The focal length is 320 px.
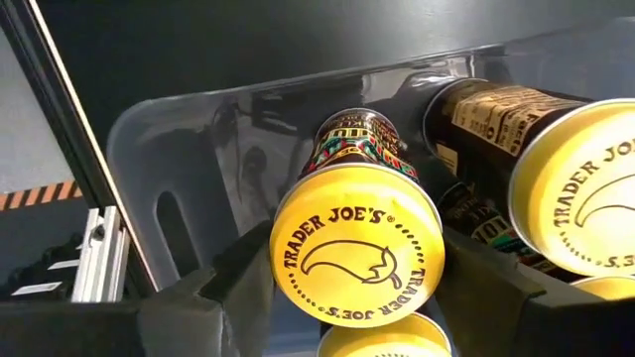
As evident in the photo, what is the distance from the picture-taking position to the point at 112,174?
0.206 metres

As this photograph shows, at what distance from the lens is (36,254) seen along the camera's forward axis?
1.161 feet

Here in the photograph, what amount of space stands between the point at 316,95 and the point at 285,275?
12.2 centimetres

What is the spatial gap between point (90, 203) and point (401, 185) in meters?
0.218

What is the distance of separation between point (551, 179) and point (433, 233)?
0.035 metres

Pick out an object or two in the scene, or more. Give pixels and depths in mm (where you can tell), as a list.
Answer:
- yellow-lidded jar (354,243): 83 mm
- clear bin (163,174)

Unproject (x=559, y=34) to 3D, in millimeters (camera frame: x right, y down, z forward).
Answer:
(127, -78, 170)

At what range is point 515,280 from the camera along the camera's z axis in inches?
2.55

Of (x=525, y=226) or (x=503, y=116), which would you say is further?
(x=503, y=116)

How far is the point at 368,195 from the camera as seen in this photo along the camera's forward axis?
0.259 ft

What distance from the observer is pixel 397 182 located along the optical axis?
8.3 cm

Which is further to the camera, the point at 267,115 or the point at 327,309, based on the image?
the point at 267,115

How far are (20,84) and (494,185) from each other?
26.7 cm

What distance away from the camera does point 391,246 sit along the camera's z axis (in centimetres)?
8.2

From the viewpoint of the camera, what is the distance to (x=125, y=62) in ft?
0.596

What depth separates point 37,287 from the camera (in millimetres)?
311

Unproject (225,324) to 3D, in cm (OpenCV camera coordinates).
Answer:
(-2.0, 3.0, 6.6)
